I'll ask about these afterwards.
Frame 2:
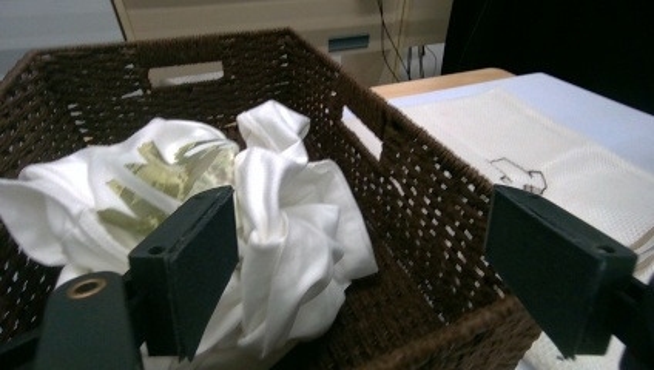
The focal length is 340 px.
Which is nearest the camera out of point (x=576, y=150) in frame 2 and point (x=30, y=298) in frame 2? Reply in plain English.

Of point (x=576, y=150) in frame 2 and point (x=30, y=298) in frame 2, the shallower in depth is point (x=30, y=298) in frame 2.

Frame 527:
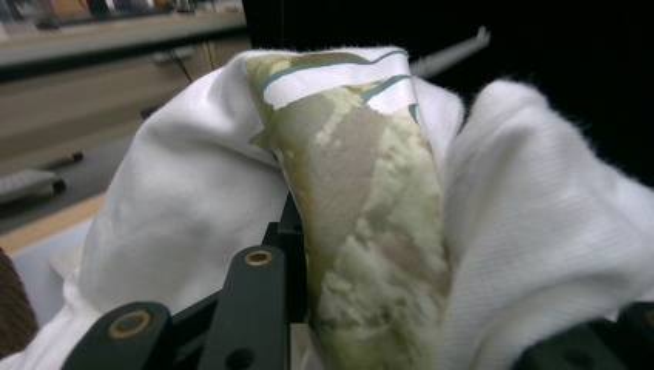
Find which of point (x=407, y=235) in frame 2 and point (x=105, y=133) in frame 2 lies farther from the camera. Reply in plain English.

Of point (x=407, y=235) in frame 2 and point (x=105, y=133) in frame 2, the one with the larger depth is point (x=105, y=133) in frame 2.

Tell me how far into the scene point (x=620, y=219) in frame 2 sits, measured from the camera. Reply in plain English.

Point (x=620, y=219) in frame 2 is at a depth of 12.5 inches.

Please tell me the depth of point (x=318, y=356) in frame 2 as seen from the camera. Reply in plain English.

In camera coordinates, point (x=318, y=356) in frame 2 has a depth of 8.3 inches.

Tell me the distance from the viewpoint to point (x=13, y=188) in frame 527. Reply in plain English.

Measured from the camera, point (x=13, y=188) in frame 527 is 56.6 inches away.

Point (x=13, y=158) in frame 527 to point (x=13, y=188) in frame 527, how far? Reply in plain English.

The Euclidean distance from point (x=13, y=158) in frame 527 to point (x=13, y=188) in frame 527 measures 16.1 inches.

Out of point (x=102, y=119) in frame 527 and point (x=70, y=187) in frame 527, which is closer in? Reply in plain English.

Of point (x=102, y=119) in frame 527 and point (x=70, y=187) in frame 527, the one in front from the camera's view is point (x=102, y=119) in frame 527.

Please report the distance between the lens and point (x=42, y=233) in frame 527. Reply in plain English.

Relative to the camera, point (x=42, y=233) in frame 527 sits at a depth of 16.9 inches.

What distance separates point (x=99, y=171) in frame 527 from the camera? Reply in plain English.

Along the camera's viewing axis, point (x=99, y=171) in frame 527 is 66.6 inches out.

